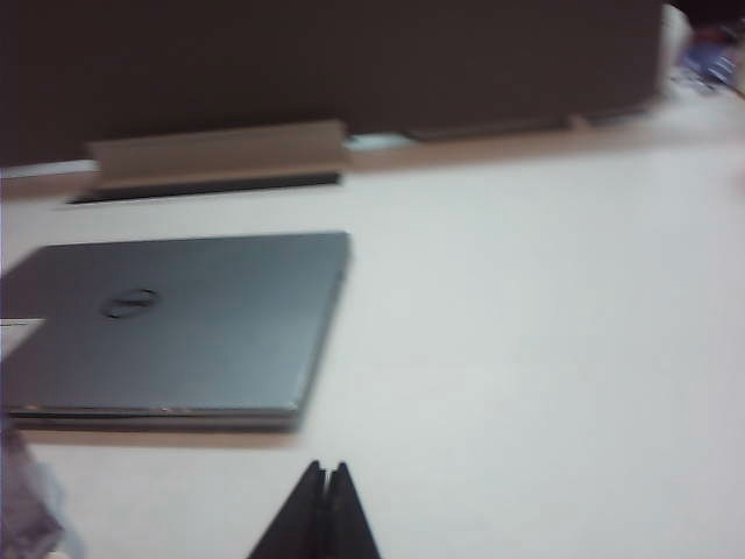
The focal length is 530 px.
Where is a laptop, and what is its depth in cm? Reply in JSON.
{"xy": [182, 332], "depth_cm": 37.9}
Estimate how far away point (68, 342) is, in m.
0.38
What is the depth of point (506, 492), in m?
0.27
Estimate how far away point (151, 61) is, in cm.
71.1
